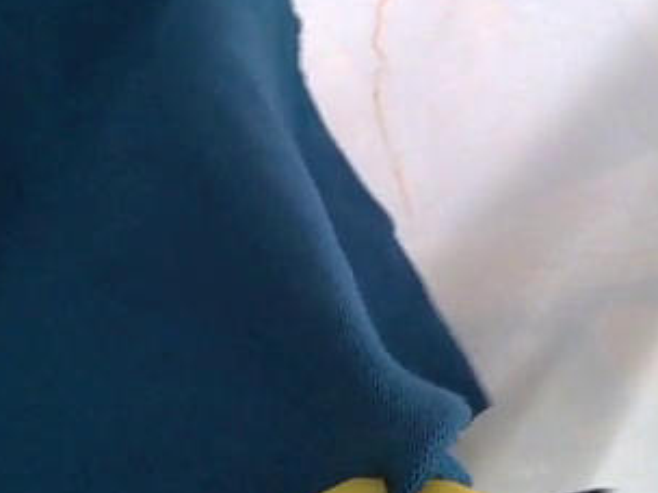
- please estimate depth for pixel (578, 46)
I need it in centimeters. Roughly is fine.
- 45 centimetres
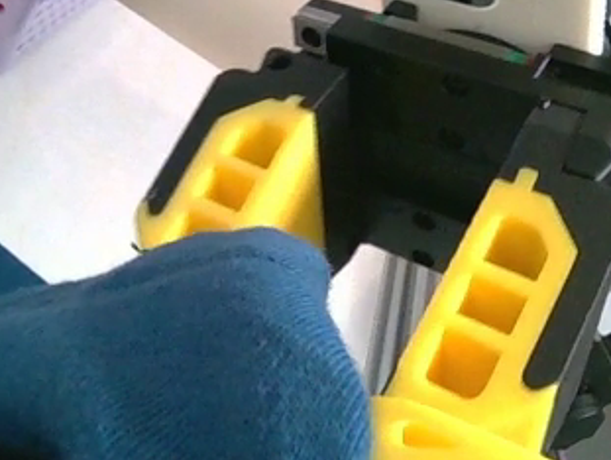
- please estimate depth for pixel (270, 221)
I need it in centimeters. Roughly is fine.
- 15 centimetres
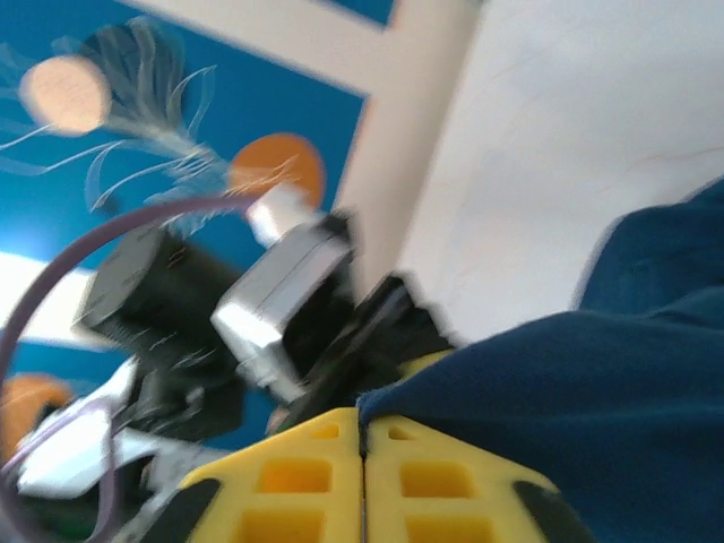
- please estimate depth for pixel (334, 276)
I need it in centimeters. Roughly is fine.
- 15 centimetres
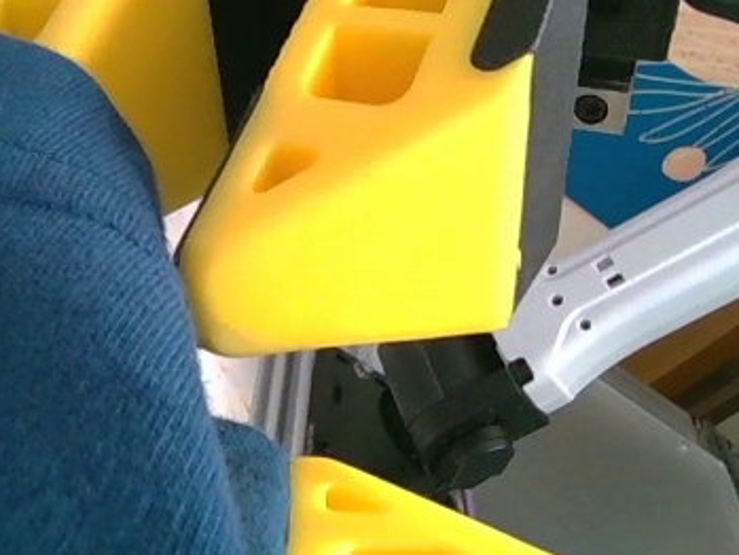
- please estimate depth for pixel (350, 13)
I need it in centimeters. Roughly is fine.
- 8 centimetres
